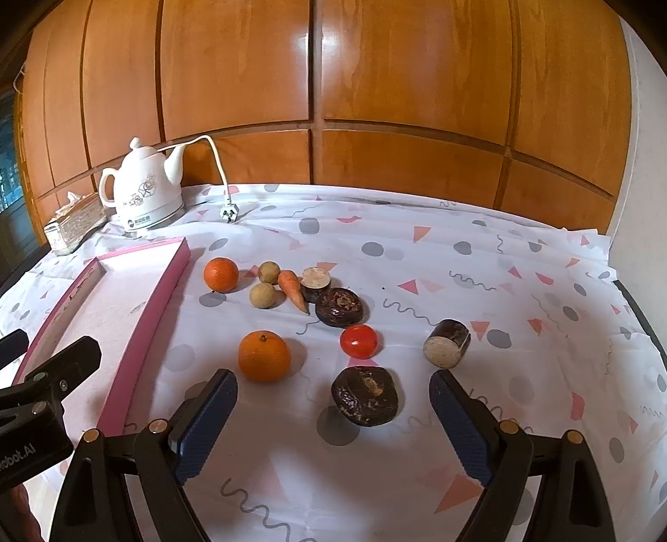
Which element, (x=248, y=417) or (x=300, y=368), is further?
(x=300, y=368)

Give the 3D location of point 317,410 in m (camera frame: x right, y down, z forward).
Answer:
(-0.011, 0.097, 0.167)

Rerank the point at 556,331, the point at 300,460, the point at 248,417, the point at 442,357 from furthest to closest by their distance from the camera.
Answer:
the point at 556,331, the point at 442,357, the point at 248,417, the point at 300,460

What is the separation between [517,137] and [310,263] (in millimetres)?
470

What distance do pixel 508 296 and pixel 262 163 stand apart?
0.50 meters

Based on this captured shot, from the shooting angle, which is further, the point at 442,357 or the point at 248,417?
the point at 442,357

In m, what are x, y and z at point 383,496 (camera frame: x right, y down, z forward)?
(0.031, 0.133, 0.114)

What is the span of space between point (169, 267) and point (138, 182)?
0.862 feet

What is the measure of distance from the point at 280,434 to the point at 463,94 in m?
0.56

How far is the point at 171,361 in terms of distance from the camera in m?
0.19

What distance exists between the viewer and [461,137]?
0.42 m

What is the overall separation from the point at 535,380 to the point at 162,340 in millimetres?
355

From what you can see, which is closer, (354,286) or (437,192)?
(354,286)

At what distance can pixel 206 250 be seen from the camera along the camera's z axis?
0.34m

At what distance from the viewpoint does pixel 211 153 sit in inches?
19.73

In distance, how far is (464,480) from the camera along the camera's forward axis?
0.12 metres

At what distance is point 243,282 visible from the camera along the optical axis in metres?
0.29

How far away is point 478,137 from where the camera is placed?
0.41 m

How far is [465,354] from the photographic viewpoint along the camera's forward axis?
8.38 inches

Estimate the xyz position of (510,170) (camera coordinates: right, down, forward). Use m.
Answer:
(0.353, -0.211, 0.422)

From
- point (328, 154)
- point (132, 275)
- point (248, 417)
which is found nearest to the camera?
point (248, 417)

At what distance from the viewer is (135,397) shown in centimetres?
15.4

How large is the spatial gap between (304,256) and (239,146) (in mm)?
330
